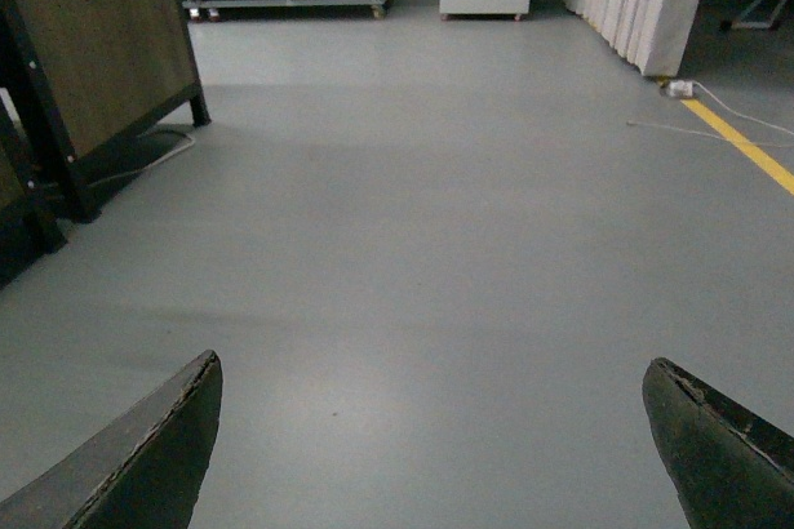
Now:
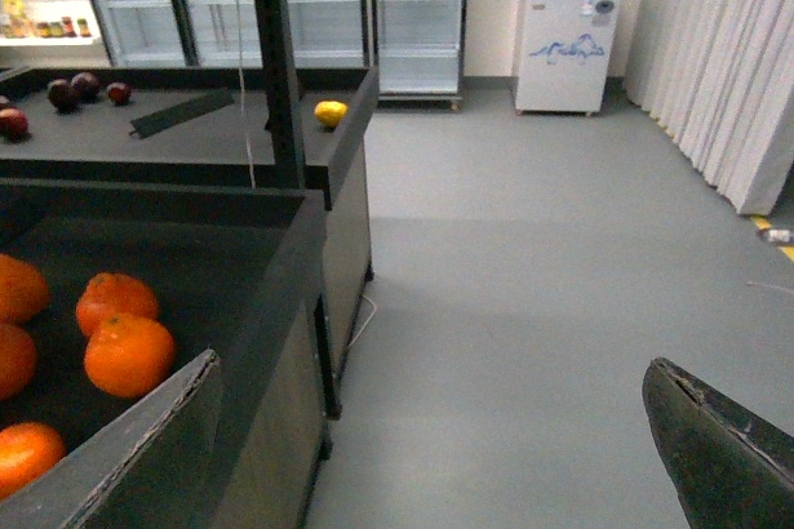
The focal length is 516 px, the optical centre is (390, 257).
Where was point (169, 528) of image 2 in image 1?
on the gripper
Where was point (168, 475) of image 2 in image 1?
on the gripper
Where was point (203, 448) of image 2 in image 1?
on the gripper
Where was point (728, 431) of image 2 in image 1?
on the gripper
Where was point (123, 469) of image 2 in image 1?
on the gripper
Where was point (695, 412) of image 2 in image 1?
on the gripper
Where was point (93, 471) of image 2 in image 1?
on the gripper
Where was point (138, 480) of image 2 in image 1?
on the gripper
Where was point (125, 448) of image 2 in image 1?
on the gripper
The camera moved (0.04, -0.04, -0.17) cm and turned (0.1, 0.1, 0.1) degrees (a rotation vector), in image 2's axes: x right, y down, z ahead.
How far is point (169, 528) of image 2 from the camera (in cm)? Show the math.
Same point in image 1: it moves with the camera, so can't triangulate
Depth: about 8.1 cm
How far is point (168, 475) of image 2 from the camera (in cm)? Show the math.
Same point in image 1: it moves with the camera, so can't triangulate
Depth: about 7.9 cm
